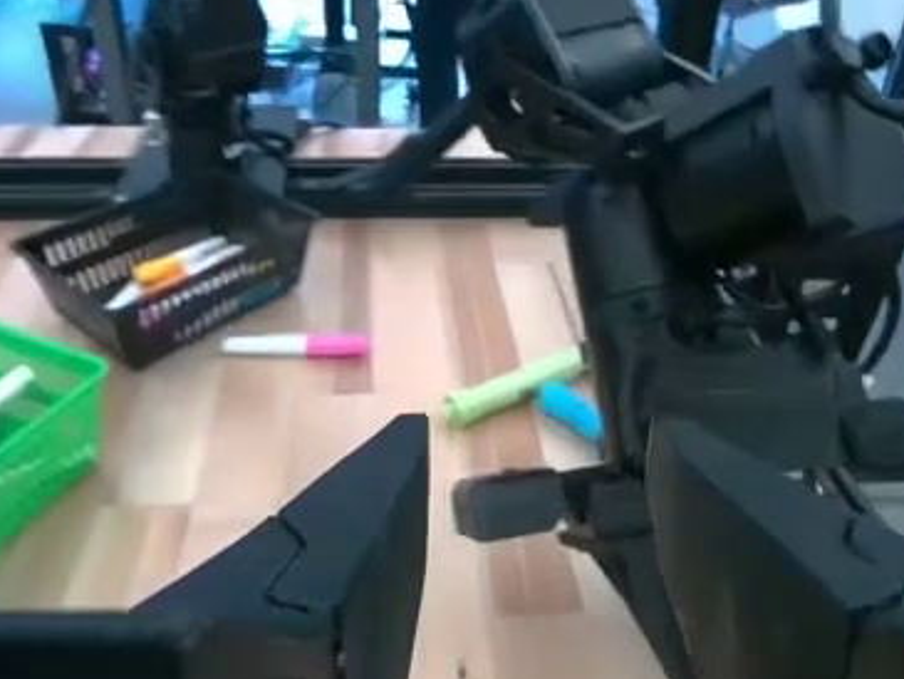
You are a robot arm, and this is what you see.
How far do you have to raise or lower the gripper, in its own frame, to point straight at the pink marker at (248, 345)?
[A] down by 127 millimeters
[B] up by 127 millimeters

A

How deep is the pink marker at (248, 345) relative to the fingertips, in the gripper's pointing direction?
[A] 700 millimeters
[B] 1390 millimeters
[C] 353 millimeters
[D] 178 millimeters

C

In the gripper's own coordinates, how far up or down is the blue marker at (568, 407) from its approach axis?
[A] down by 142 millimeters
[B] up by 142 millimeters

A

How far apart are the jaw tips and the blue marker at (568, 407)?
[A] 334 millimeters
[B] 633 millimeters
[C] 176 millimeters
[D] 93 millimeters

A

